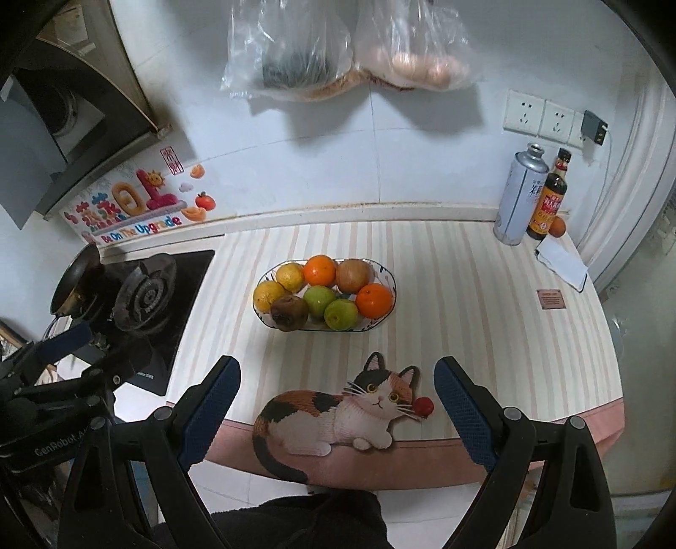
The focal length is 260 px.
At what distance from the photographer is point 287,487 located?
2.978 ft

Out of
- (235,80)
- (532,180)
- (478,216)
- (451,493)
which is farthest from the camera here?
(451,493)

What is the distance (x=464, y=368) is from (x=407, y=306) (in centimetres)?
15.8

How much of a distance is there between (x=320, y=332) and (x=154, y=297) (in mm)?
469

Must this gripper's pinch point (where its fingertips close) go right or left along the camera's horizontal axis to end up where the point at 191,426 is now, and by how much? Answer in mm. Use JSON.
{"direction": "left", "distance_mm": 48}

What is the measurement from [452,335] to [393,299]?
0.13m

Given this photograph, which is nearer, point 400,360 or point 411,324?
point 400,360

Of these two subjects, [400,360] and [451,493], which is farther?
[451,493]

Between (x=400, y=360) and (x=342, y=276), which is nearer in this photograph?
(x=400, y=360)

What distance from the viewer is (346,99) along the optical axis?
38.0cm

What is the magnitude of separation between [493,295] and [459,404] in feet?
1.50

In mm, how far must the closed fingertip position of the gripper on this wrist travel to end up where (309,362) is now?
333

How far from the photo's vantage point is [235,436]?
1.248 feet

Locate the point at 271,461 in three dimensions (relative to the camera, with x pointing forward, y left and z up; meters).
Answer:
(0.351, 0.108, -0.287)

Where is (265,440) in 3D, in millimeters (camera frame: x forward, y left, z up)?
(373, 119, -257)

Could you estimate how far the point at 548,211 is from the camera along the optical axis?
1.423 ft

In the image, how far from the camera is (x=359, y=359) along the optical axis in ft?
1.43

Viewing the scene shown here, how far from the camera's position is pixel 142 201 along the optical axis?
58.6cm

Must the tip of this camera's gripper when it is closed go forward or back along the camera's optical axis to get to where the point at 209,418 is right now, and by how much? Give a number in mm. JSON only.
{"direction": "back", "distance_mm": 49}

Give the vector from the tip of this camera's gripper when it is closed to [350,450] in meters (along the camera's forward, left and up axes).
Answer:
(0.220, -0.019, -0.218)

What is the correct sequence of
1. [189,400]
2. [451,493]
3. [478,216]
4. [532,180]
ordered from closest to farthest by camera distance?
[189,400], [532,180], [478,216], [451,493]

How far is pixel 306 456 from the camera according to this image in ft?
1.15

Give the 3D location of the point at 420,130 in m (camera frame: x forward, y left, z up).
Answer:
(0.418, -0.160, 0.300)

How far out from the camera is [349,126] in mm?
430

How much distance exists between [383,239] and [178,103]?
55.3 cm

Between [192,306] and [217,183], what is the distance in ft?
1.00

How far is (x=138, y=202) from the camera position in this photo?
0.59 meters
